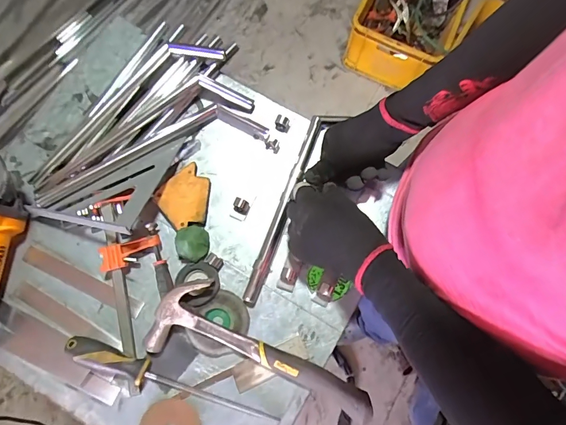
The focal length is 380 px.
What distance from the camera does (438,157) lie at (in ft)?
1.316

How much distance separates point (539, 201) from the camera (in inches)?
9.80

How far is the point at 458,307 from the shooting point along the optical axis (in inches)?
15.02

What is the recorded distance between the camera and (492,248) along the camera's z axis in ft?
1.026

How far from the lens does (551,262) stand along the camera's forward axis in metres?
0.243

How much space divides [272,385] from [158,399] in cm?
16.3

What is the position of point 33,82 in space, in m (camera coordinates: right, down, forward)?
(-1.054, -0.549, 1.597)

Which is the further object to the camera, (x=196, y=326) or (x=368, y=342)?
(x=368, y=342)

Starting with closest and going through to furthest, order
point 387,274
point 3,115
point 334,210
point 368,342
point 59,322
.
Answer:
point 387,274, point 334,210, point 59,322, point 368,342, point 3,115

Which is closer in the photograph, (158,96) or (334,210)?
(334,210)

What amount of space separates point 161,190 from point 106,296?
175 mm

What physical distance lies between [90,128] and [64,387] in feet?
1.253

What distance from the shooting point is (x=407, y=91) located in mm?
477

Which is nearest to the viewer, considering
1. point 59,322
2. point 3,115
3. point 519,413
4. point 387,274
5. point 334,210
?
point 519,413

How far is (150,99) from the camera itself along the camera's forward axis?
59.8 centimetres

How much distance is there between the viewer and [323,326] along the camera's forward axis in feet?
1.817

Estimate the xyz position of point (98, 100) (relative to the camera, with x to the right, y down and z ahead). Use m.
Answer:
(-0.303, -0.184, 0.621)

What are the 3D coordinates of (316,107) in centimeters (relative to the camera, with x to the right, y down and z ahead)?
(14.1, -44.7, 161.3)

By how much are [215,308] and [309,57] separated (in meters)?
1.378

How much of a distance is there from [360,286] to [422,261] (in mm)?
79

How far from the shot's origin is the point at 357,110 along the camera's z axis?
1.674 metres

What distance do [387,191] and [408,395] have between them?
1049mm

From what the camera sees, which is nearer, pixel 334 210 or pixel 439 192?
pixel 439 192
